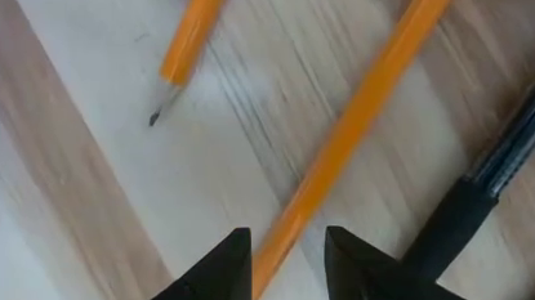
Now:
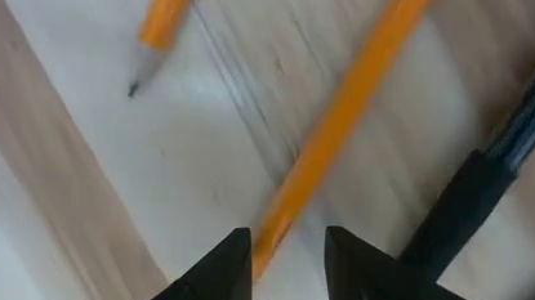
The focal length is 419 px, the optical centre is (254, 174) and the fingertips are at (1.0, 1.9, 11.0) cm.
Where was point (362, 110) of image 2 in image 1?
[360, 139]
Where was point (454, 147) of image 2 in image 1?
[442, 175]
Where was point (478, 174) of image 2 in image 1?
[465, 198]
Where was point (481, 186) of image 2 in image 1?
[467, 208]
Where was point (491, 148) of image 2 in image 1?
[476, 175]
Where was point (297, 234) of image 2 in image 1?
[301, 249]
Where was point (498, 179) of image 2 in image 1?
[482, 203]
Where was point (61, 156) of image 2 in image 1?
[84, 176]
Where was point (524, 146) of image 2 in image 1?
[504, 174]
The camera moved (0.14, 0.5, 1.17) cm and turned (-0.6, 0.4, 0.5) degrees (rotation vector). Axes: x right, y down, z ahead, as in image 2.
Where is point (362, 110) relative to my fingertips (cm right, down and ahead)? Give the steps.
In image 1: (360, 139)
Lens distortion: small
Corrected for the turn = (360, 139) rotated by (0.6, -0.4, -0.5) degrees = (357, 134)
Parallax in y = 134 - 110 = 24 px
Pixels from centre = 134 - 174 = -40 px
Depth = (focal length * move down - pixels from centre * move ahead) / parallax = (419 * 0.5 - (-40) * 1.17) / 24 = (209.5 - (-46.8)) / 24 = 256.3 / 24 = 10.7 cm
Right of the camera = (x - centre x) * depth / focal length = (362 - 254) * 10.7 / 419 = 2.8 cm
Down from the camera = (y - centre y) * depth / focal length = (110 - 174) * 10.7 / 419 = -1.6 cm
Offset = (right, down, depth) - fingertips = (2.8, -1.6, 10.7) - (1.0, 1.9, 11.0) = (1.8, -3.5, -0.3) cm
Between the fingers? no
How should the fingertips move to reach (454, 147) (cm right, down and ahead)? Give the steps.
In image 1: (442, 175)
Lens distortion: small
Corrected for the turn = (442, 175) rotated by (0.6, -0.4, -0.5) degrees = (438, 169)
Parallax in y = 169 - 147 = 22 px
Pixels from centre = 169 - 174 = -5 px
Depth = (focal length * move down - pixels from centre * move ahead) / parallax = (419 * 0.5 - (-5) * 1.17) / 22 = (209.5 - (-5.85)) / 22 = 215.35 / 22 = 9.8 cm
Right of the camera = (x - centre x) * depth / focal length = (454 - 254) * 9.8 / 419 = 4.7 cm
Down from the camera = (y - centre y) * depth / focal length = (147 - 174) * 9.8 / 419 = -0.6 cm
Offset = (right, down, depth) - fingertips = (4.7, -0.6, 9.8) - (1.0, 1.9, 11.0) = (3.7, -2.5, -1.2) cm
Between the fingers? no
